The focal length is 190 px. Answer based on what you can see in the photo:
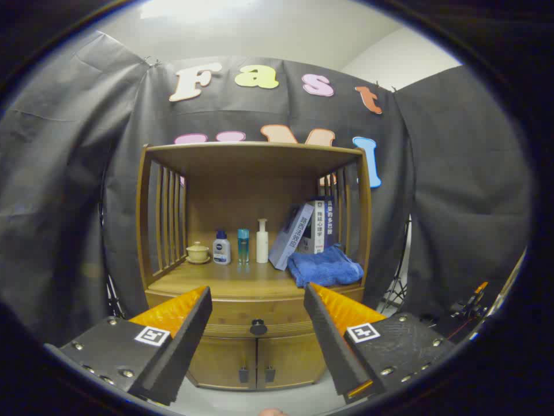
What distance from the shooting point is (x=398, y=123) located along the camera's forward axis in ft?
3.184

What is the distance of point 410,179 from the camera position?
94.8 cm

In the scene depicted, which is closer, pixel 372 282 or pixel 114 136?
pixel 114 136

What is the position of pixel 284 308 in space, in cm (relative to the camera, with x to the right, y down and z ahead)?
(2.3, 26.0, 37.4)

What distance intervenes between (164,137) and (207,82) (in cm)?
43.6

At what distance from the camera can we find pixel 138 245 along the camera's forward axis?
0.330 metres

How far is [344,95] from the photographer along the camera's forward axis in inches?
36.51

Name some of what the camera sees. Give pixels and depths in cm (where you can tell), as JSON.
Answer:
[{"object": "counter", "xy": [226, 279], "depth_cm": 47.5}, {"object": "cabinet", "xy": [255, 358]}, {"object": "cup", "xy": [198, 252], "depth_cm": 59.0}, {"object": "drawer", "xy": [255, 323], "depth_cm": 34.4}, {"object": "blue towel", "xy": [325, 266], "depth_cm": 44.3}]

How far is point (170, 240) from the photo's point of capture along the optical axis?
20.73 inches

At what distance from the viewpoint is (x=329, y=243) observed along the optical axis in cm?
59.9

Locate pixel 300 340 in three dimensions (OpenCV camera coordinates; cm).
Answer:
(6.7, 35.7, 34.0)

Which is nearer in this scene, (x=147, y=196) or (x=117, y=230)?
(x=147, y=196)

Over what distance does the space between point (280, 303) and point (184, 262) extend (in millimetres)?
403

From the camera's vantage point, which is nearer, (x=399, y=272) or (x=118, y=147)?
(x=118, y=147)

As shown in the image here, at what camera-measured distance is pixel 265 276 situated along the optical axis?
0.517 meters

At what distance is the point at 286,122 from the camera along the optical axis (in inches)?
32.87

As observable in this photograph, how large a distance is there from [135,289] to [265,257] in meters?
0.605

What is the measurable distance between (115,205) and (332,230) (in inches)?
33.48
